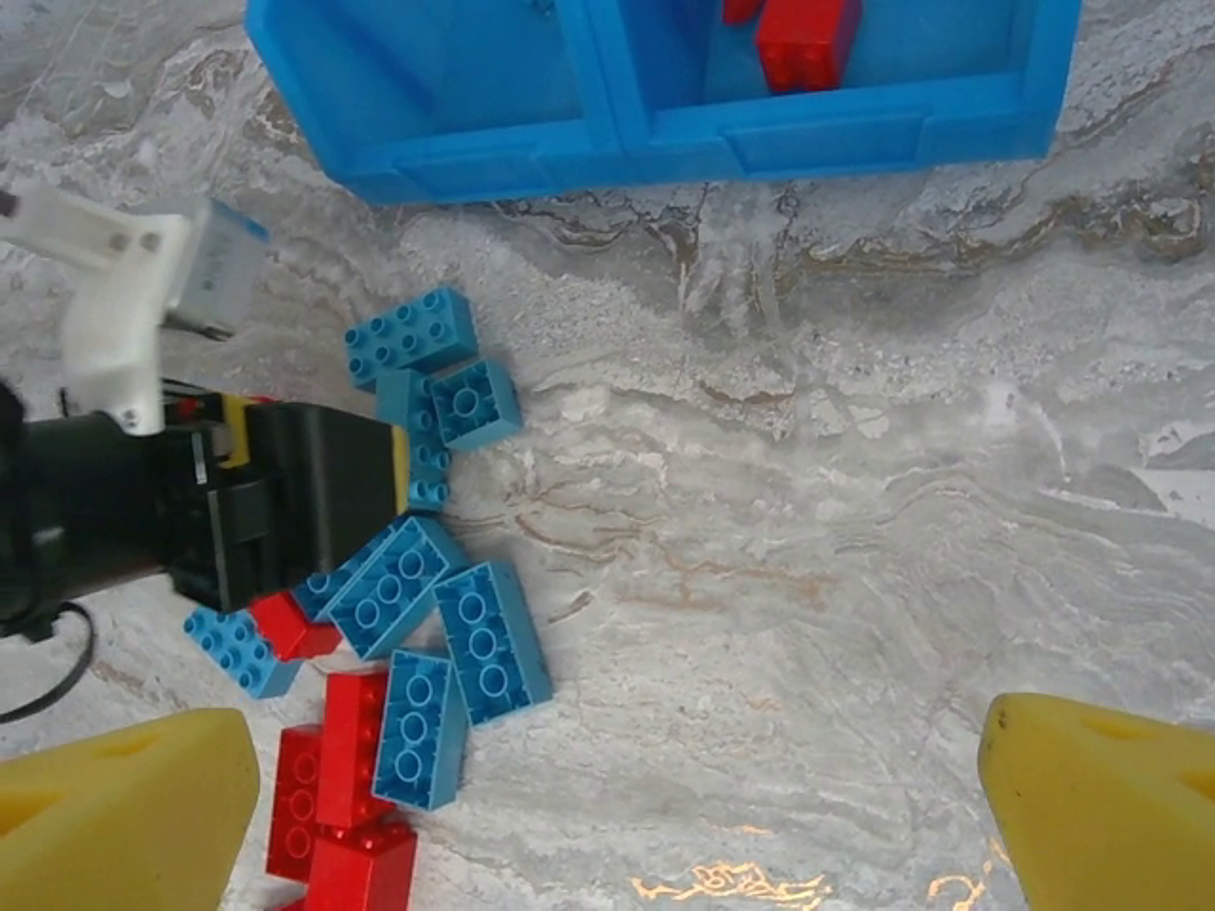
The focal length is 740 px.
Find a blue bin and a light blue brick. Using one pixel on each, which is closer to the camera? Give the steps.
Blue bin: pixel (424, 99), depth ~ 38.9 cm
Light blue brick: pixel (428, 333), depth ~ 35.3 cm
Depths: 35.3 < 38.9
Answer: light blue brick
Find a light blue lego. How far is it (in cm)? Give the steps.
Pixel: (475, 397)
Edges: (463, 368), (488, 442)
Span in the image = sqrt((488 - 463)**2 + (442 - 368)**2) = 78 px
Real span ~ 3.6 cm
Depth = focal length * real span / span in the image = 740 * 3.6 / 78 = 34.2 cm
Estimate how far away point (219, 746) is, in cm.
8.7
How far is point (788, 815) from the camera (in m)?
0.281
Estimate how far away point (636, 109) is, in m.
0.278
